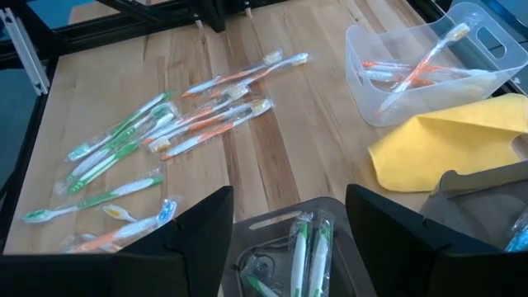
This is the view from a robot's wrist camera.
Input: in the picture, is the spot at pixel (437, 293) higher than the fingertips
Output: No
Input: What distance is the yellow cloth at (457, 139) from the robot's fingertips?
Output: 338 millimeters
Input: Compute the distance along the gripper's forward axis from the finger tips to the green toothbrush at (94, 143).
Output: 303 millimeters
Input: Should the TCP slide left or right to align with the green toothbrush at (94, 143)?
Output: Left
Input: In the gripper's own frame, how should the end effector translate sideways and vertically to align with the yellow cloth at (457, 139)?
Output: Right: 237 millimeters; down: 54 millimeters
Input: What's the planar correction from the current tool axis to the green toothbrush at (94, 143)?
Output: Left: 291 millimeters; down: 86 millimeters
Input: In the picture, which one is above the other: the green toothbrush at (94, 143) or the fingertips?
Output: The green toothbrush at (94, 143)
